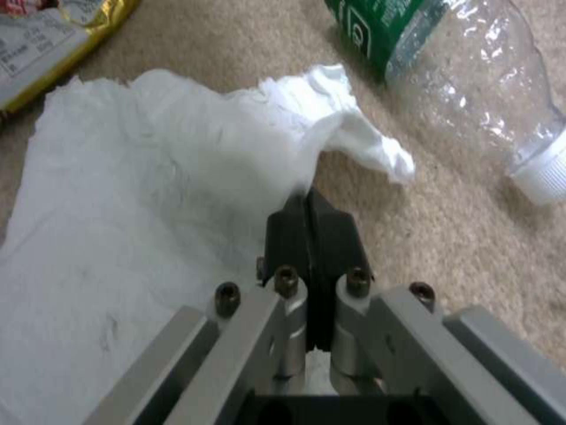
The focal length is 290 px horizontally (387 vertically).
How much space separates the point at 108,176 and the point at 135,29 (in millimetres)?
76

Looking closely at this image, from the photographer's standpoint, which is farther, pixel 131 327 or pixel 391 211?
pixel 391 211

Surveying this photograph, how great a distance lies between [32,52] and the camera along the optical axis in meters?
0.132

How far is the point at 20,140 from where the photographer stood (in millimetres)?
130

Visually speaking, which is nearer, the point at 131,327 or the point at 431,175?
the point at 131,327

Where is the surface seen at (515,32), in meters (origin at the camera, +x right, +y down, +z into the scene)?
(0.104, -0.062, 0.128)

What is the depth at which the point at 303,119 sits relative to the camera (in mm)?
153

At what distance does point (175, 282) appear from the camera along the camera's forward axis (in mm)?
124

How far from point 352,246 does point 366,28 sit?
103mm

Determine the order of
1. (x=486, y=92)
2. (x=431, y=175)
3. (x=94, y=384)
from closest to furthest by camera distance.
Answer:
(x=94, y=384)
(x=486, y=92)
(x=431, y=175)

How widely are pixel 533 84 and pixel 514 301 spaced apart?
7.5cm

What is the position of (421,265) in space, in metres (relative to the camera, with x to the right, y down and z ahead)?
(0.064, 0.018, 0.134)

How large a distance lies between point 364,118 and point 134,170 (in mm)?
114

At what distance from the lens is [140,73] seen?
15.5 cm

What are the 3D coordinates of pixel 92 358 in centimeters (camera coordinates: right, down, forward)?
(-7.2, 4.1, 10.8)

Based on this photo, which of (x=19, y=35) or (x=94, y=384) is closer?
(x=94, y=384)

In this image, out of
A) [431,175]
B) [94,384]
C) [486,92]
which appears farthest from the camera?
[431,175]

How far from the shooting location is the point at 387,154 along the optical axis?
144 mm

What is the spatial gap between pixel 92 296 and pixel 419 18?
174mm

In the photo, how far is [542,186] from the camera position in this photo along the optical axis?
132 millimetres

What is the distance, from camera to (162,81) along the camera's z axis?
151 millimetres

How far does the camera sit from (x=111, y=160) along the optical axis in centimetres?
13.7

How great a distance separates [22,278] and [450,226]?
188mm
